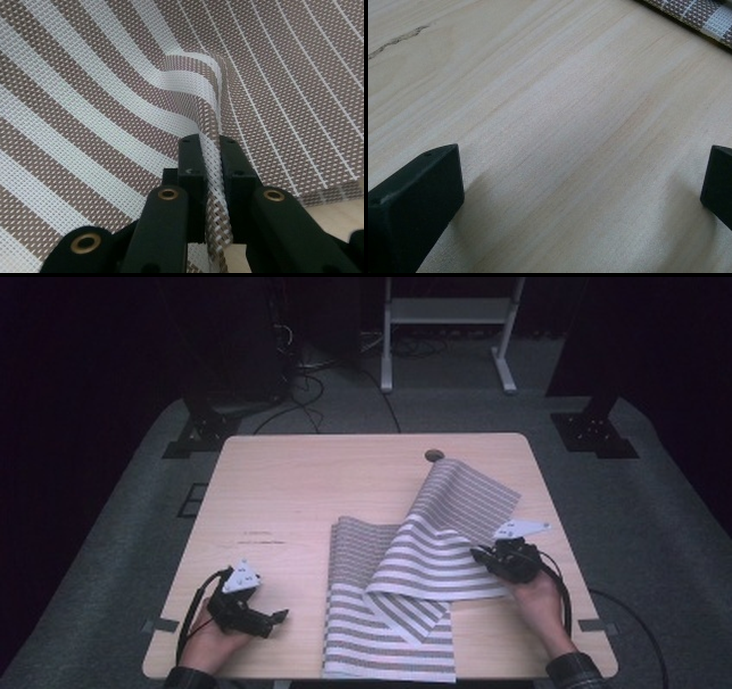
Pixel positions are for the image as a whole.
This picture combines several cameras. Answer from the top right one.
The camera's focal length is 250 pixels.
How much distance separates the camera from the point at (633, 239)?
Roughly 0.091 m from the viewpoint.
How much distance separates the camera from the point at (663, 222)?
Roughly 0.094 m from the viewpoint.
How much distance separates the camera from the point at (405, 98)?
Roughly 0.123 m from the viewpoint.
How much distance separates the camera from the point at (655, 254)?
Roughly 0.089 m from the viewpoint.
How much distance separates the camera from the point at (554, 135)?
Roughly 0.111 m from the viewpoint.
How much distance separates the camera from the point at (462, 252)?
Roughly 0.092 m from the viewpoint.
